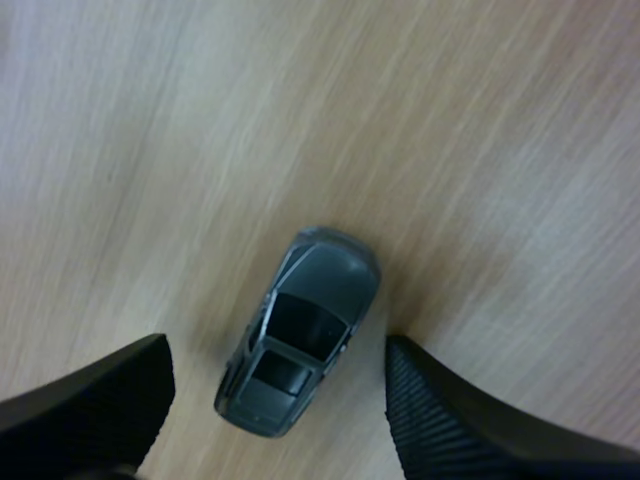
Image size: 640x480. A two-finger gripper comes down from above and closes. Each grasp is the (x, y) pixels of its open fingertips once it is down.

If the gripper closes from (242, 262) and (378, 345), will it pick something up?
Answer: Yes

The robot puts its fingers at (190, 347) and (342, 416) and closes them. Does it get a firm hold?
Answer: Yes

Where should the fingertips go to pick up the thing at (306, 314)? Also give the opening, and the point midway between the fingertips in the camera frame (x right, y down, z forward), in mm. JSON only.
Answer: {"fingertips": [[226, 287], [369, 365]], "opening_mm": 50, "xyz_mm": [-7, 25, 117]}

